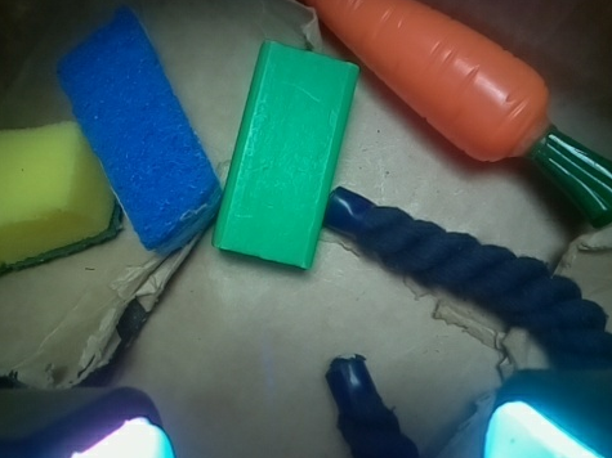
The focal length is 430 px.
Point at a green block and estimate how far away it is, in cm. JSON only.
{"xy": [286, 152], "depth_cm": 12.1}
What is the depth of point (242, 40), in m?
0.142
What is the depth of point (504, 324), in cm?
13.1
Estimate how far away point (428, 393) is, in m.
0.133
